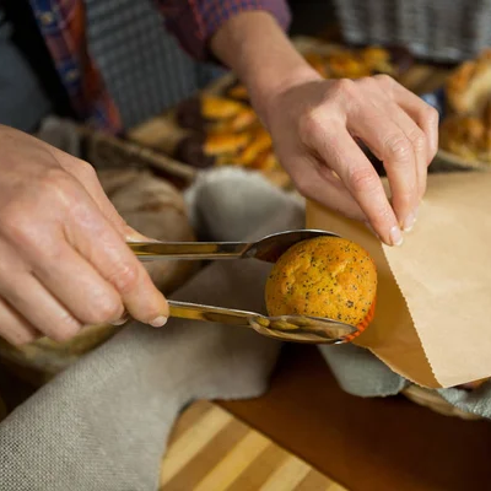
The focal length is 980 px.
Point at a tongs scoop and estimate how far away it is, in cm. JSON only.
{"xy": [249, 318], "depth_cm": 54.9}
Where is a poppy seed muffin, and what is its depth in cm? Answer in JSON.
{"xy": [324, 281], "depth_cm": 56.9}
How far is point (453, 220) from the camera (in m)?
0.645
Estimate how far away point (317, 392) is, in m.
0.656
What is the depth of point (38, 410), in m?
0.571
